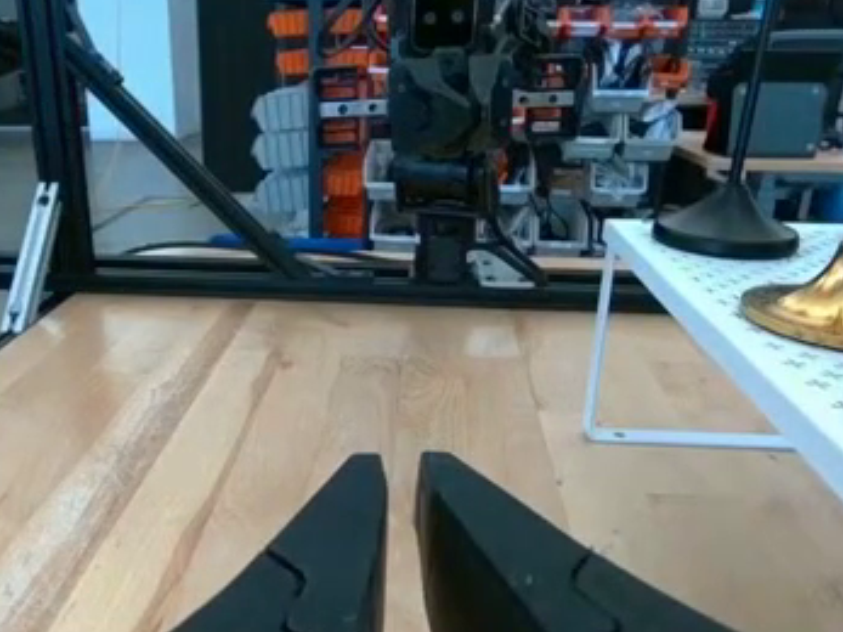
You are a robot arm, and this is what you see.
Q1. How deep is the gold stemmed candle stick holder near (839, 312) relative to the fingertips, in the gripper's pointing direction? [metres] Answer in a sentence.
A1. Depth-wise, along the approach, the gold stemmed candle stick holder near (839, 312) lies in front of the fingers by 0.163 m.

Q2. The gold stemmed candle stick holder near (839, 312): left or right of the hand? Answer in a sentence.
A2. Relative to the gripper, the gold stemmed candle stick holder near (839, 312) is on the right.

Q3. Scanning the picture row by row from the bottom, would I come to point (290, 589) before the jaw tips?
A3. Yes.

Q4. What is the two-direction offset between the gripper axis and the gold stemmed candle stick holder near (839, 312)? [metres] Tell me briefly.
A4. Go 0.169 m right and 0.027 m down.

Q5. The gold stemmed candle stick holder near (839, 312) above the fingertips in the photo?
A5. Yes.

